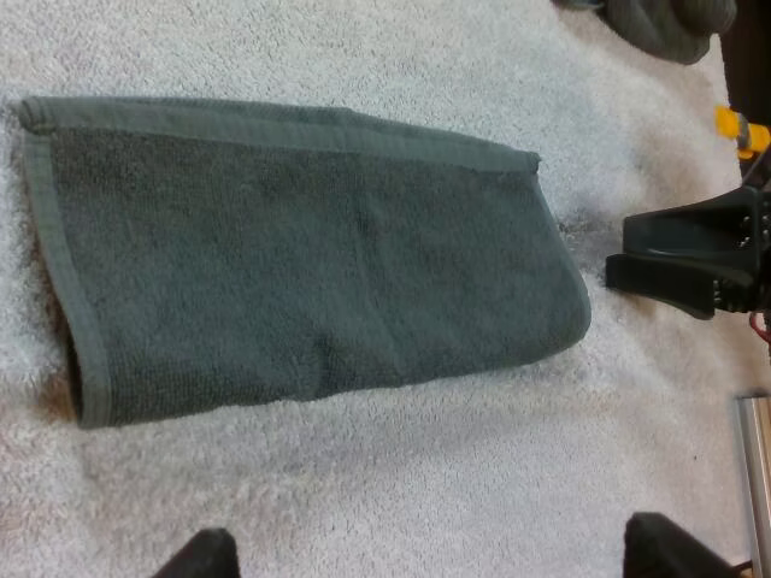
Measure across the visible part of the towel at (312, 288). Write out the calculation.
Real size ≈ 13.7 cm
Endpoints: (289, 107), (327, 395)
Apparent size = √((327 − 289)² + (395 − 107)²) = 290 px
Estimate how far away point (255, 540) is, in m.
0.31
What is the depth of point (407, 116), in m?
0.40
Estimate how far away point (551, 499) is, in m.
0.43
